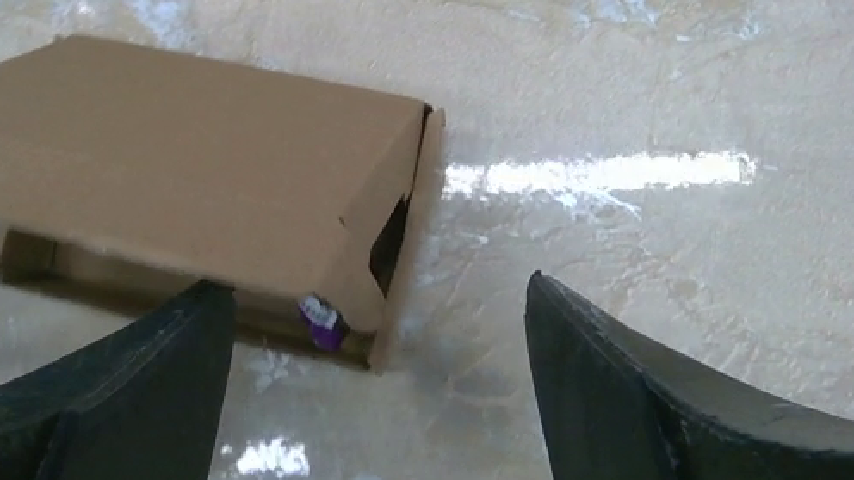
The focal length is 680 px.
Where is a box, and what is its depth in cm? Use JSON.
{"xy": [138, 172], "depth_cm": 14.5}
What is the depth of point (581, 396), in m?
0.109
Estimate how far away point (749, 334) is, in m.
0.211
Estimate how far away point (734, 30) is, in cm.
22.2
